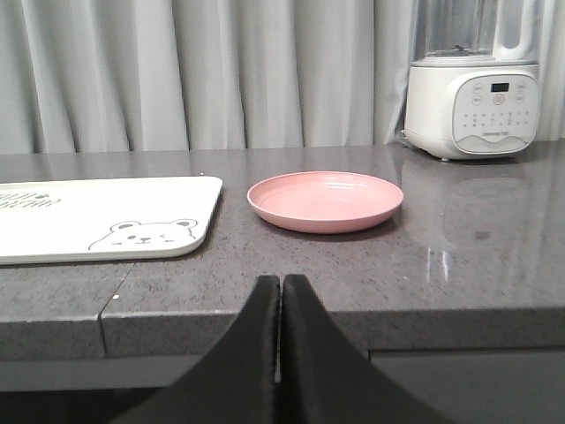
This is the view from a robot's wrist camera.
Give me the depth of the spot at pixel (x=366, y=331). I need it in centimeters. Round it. 37
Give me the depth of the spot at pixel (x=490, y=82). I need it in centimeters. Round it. 71
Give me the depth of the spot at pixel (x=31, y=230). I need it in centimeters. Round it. 53
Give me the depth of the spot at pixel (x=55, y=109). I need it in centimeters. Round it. 94
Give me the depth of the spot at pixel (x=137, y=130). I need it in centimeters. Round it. 96
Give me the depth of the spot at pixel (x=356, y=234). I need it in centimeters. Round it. 50
